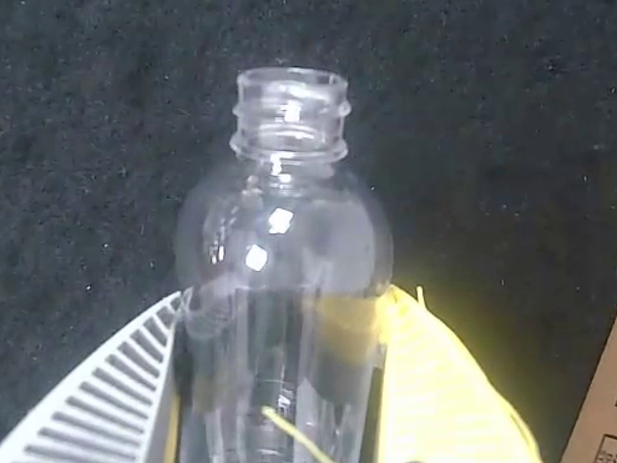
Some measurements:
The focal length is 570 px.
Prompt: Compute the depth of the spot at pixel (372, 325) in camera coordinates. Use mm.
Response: I'd say 109 millimeters.

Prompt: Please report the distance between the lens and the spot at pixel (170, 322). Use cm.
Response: I'd estimate 11.4 centimeters.

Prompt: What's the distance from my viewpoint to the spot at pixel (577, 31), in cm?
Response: Roughly 20.9 centimeters.

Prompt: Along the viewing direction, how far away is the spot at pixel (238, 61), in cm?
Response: I'd estimate 19.0 centimeters.

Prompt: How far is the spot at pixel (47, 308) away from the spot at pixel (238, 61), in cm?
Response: roughly 10.0 centimeters

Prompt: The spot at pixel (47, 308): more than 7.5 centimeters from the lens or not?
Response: yes

